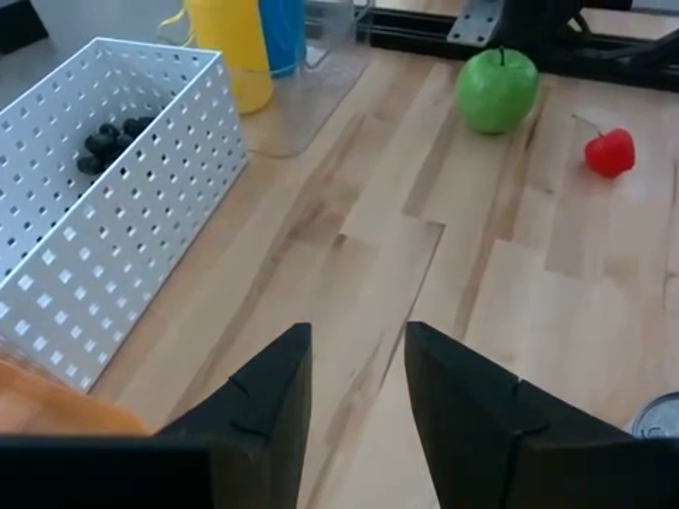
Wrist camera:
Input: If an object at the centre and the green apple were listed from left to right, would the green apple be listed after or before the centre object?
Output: After.
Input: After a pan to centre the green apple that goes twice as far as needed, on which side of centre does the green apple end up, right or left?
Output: Left.
